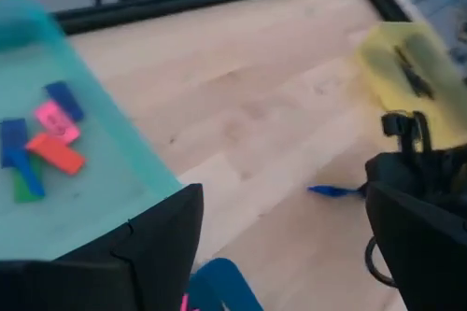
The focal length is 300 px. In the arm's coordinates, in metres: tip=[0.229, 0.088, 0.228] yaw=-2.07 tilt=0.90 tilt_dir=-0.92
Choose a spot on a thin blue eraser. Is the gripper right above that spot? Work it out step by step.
Thin blue eraser: pixel (17, 153)
Going straight down, the gripper lands at: (160, 258)
Offset right in the picture: about -0.139 m
Offset up in the picture: about 0.080 m
Picture right, in the arm's axes = (cos(yaw), sin(yaw)) = (cos(-2.07), sin(-2.07)) = (-0.479, -0.878)
Picture up, in the arm's axes = (-sin(yaw), cos(yaw)) = (0.878, -0.479)
Move = offset right * picture right + offset up * picture up = -0.139 * (-0.479, -0.878) + 0.080 * (0.878, -0.479) = (0.137, 0.084) m
Target = tip + move = (0.229, 0.088) + (0.137, 0.084) = (0.366, 0.172) m
Distance to move = sqrt(0.137^2 + 0.084^2) = 0.161 m
Lined up (within 0.02 m)? 0.161 >= 0.02, so no
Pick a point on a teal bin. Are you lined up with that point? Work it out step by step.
Teal bin: pixel (17, 55)
Going straight down, the gripper lands at: (160, 258)
Offset right in the picture: about -0.174 m
Offset up in the picture: about 0.194 m
Picture right, in the arm's axes = (cos(yaw), sin(yaw)) = (cos(-2.07), sin(-2.07)) = (-0.479, -0.878)
Picture up, in the arm's axes = (-sin(yaw), cos(yaw)) = (0.878, -0.479)
Move = offset right * picture right + offset up * picture up = -0.174 * (-0.479, -0.878) + 0.194 * (0.878, -0.479) = (0.254, 0.060) m
Target = tip + move = (0.229, 0.088) + (0.254, 0.060) = (0.483, 0.148) m
Distance to move = sqrt(0.254^2 + 0.060^2) = 0.261 m
Lined up (within 0.02 m)? 0.261 >= 0.02, so no
